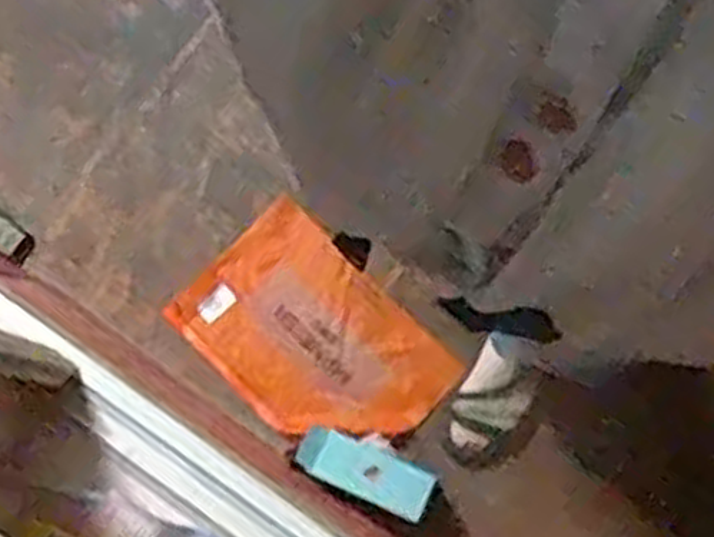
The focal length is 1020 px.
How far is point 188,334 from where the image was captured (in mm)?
1364

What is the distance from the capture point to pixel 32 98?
1.437m

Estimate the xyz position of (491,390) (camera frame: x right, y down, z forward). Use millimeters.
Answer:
(171, 155, 1290)

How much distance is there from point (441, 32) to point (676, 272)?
9.3 centimetres

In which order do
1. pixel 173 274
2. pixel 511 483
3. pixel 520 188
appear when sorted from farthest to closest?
pixel 173 274 → pixel 511 483 → pixel 520 188

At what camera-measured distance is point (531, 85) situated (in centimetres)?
26.9

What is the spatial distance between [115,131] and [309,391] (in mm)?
467

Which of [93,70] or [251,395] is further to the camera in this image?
[93,70]

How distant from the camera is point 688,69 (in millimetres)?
235

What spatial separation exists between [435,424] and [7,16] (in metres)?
0.798

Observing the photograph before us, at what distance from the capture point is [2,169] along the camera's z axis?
1.418 m

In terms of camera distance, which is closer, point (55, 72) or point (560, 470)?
point (560, 470)

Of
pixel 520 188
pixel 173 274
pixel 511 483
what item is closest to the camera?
pixel 520 188

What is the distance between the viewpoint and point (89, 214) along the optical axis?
142.4 cm

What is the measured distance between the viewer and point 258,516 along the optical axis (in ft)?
3.781

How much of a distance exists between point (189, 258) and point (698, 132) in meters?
1.200

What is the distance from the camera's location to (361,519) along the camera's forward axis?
1218 millimetres

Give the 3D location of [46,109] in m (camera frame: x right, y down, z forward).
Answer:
(-0.431, -0.220, 1.440)

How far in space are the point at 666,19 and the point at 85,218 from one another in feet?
4.176

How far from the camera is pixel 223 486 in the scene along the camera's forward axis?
1166 millimetres

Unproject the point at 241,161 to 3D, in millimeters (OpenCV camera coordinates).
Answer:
(-162, -149, 1436)

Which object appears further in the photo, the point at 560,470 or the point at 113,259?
the point at 113,259

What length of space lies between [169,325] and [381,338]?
0.938 feet
